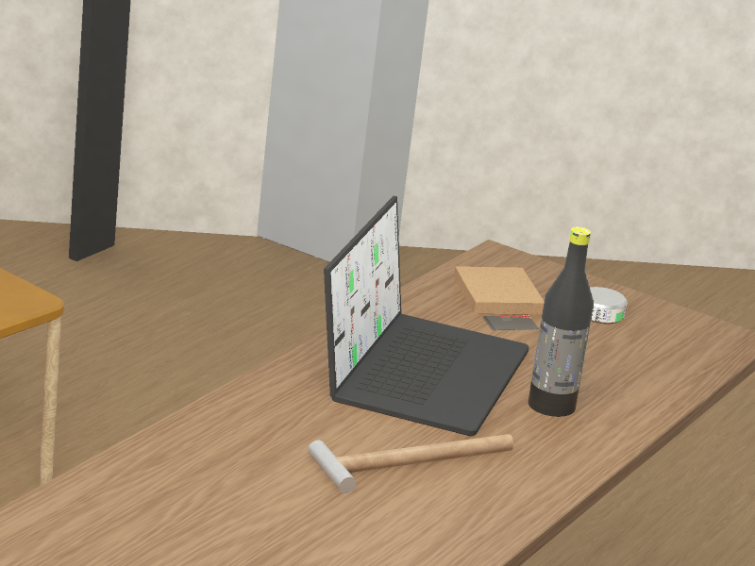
I'd like the distance from the camera to the can at (608, 306). Give it in meters. -> 3.52 m.
What's the distance to the hammer at (400, 457) from the camera position (meters)? -> 2.97 m.
which one closer to camera, the spot at (335, 115) or the spot at (367, 253)? -> The spot at (367, 253).
